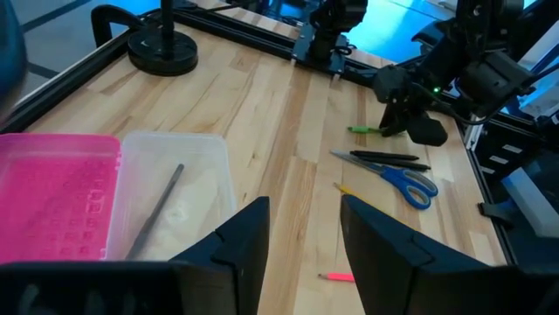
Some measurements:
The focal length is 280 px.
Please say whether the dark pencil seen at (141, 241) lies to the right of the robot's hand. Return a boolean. False
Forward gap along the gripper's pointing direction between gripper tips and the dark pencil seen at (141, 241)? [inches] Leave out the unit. 6.6
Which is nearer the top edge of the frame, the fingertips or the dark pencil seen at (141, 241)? The fingertips
